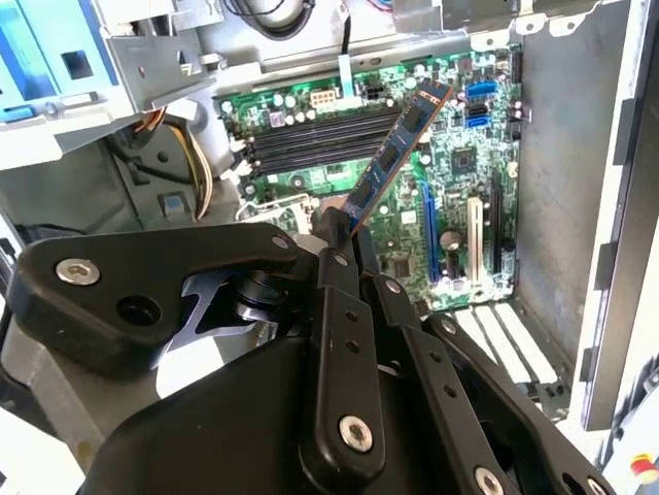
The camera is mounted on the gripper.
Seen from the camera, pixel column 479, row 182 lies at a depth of 14.2 inches.
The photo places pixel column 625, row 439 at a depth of 19.5 inches.
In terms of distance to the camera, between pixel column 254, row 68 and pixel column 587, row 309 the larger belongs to pixel column 254, row 68.
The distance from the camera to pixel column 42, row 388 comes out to 2.6 inches.
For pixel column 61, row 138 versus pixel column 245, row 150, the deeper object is pixel column 245, row 150.
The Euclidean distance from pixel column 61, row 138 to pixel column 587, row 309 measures 12.2 inches.
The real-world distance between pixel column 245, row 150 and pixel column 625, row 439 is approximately 22.0 inches.
